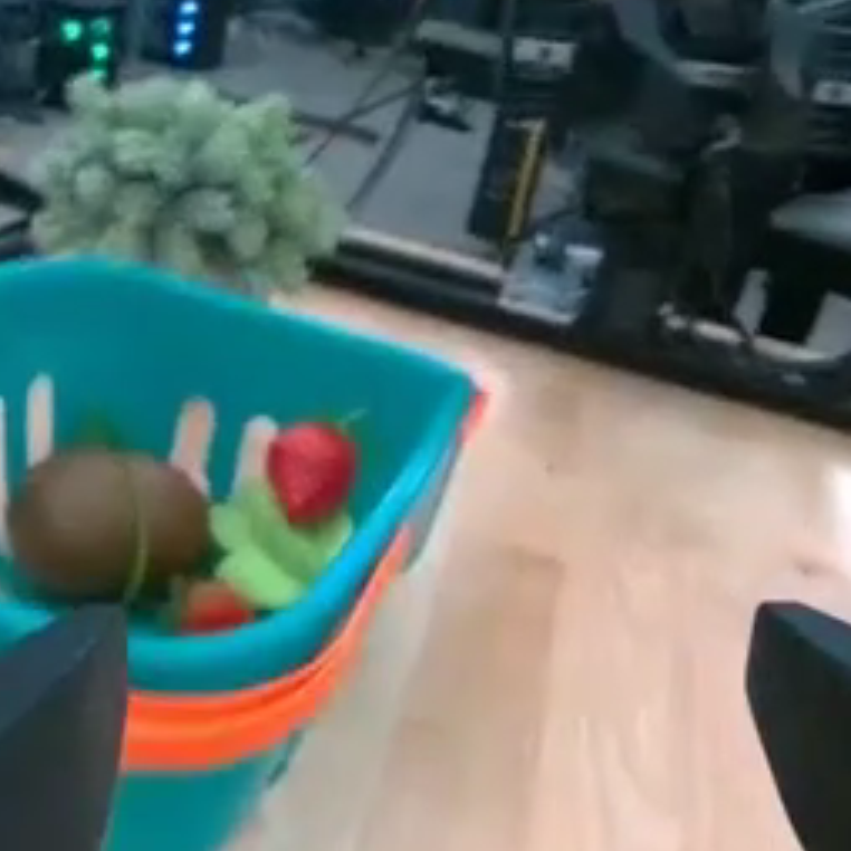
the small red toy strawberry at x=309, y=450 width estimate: 3 cm
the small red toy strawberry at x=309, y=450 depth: 36 cm
